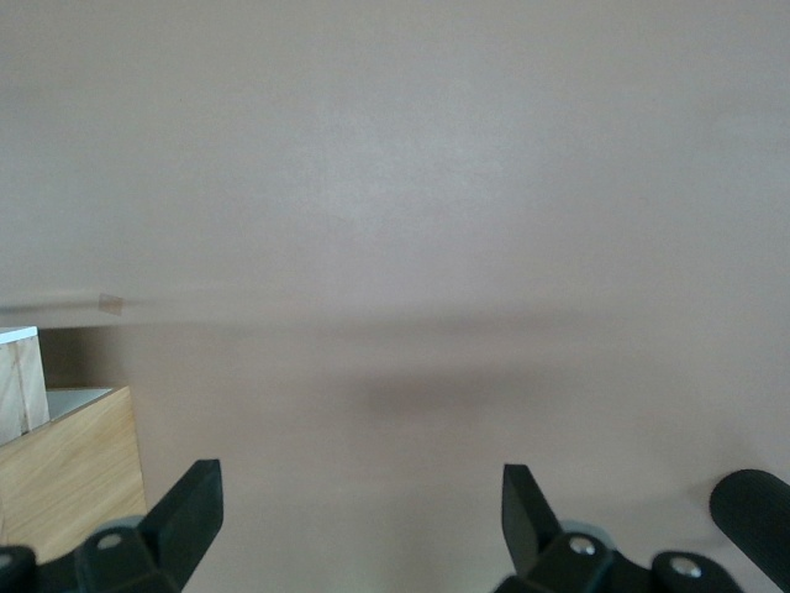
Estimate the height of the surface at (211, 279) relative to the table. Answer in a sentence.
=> Its height is 0 mm.
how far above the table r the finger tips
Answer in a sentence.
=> The drop is 419 mm.
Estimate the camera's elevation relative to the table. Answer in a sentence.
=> It's 572 mm up.
